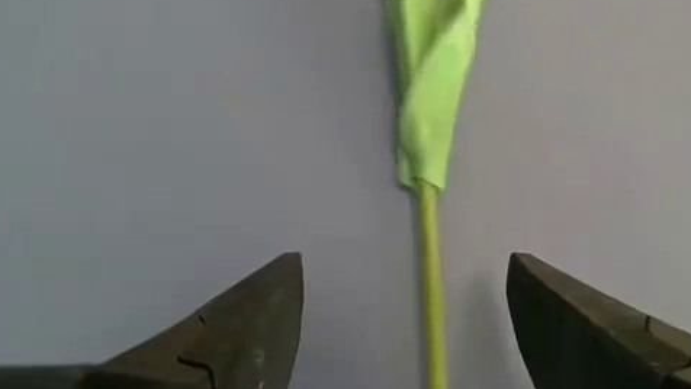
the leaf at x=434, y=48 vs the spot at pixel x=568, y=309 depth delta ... 5.5 centimetres.
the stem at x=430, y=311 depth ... 11.7 centimetres.
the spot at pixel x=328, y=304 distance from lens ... 12.0 centimetres.
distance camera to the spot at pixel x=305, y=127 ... 13.6 centimetres.
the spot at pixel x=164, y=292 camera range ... 12.3 centimetres.
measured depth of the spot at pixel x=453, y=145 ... 13.2 centimetres.
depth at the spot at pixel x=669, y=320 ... 11.4 centimetres.
